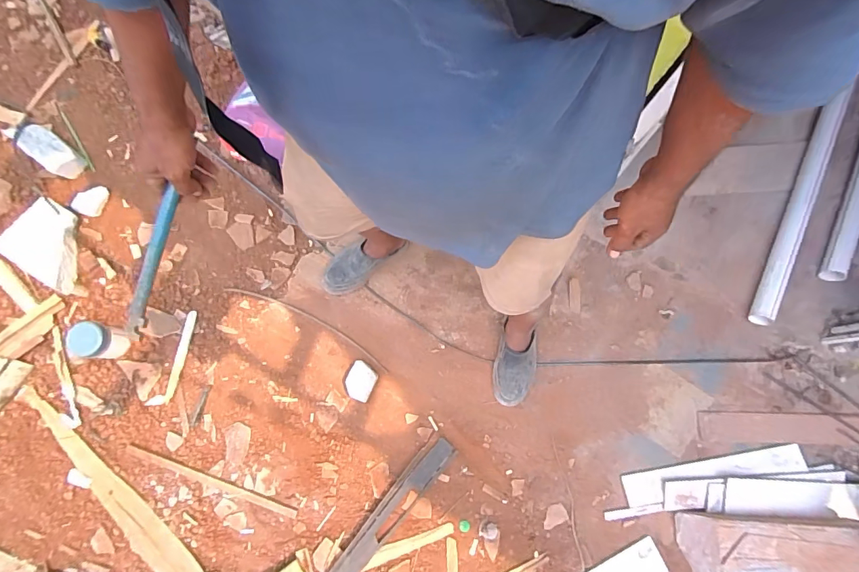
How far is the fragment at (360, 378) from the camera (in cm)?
121.1
